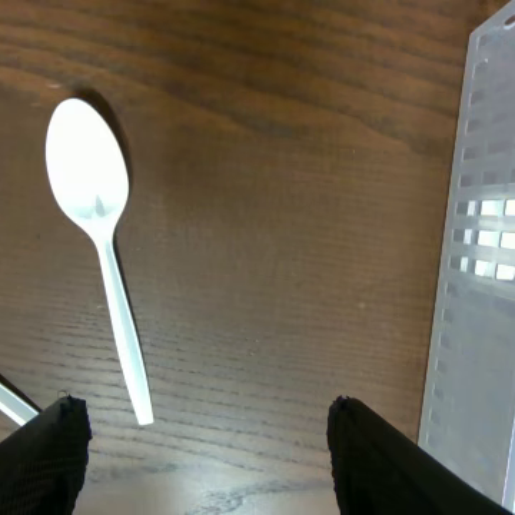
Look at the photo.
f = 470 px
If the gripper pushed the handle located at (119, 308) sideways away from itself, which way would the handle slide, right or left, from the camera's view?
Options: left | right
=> left
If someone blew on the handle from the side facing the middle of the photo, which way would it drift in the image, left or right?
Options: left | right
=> left
